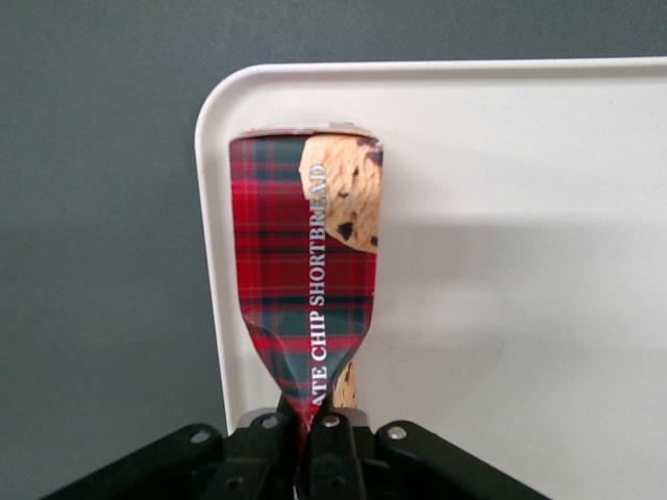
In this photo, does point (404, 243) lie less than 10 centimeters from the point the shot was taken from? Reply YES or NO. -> NO
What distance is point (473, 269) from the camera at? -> The camera is 19.5 centimeters from point (473, 269).
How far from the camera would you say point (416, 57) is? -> Close to 17.0 centimeters.
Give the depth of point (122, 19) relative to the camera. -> 17.1 centimeters or so.
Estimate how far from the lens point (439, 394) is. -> Roughly 21.5 centimeters from the viewpoint.
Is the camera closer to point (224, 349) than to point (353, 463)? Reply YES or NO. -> NO
